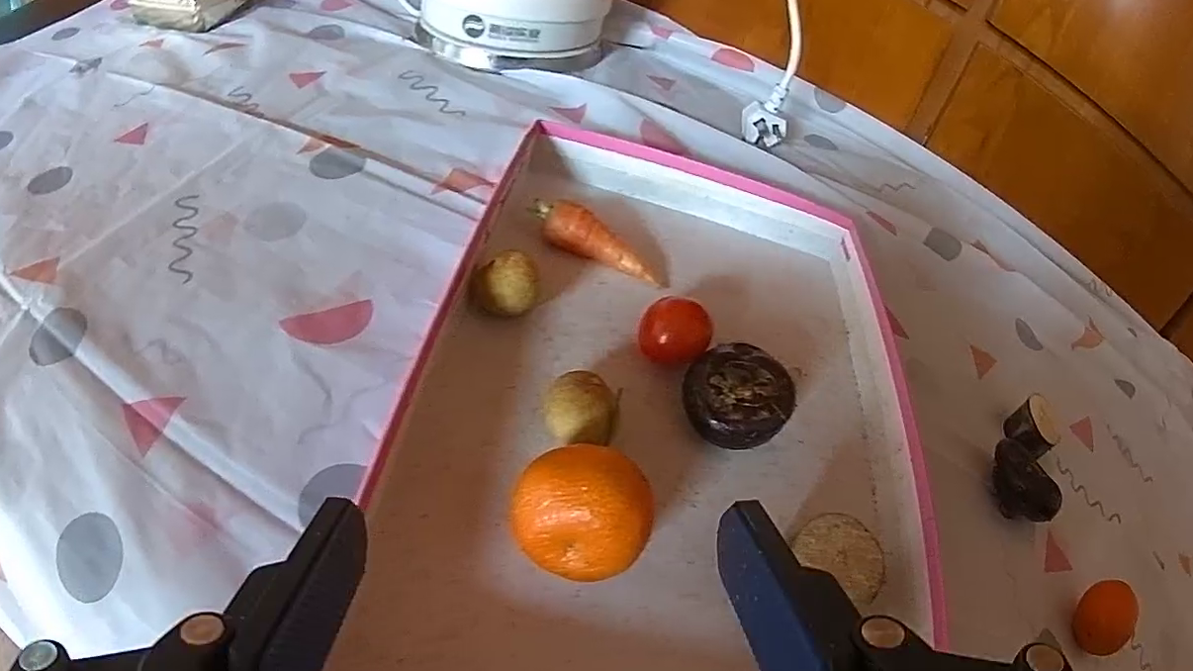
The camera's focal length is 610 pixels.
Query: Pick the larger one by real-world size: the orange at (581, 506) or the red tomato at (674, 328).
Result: The orange.
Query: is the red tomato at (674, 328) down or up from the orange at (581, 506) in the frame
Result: Up.
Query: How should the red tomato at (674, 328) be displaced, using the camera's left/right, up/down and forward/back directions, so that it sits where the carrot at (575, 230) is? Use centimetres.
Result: 3.5 cm left; 4.4 cm up; 4.0 cm forward.
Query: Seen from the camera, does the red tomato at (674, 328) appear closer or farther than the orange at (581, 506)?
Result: Farther.
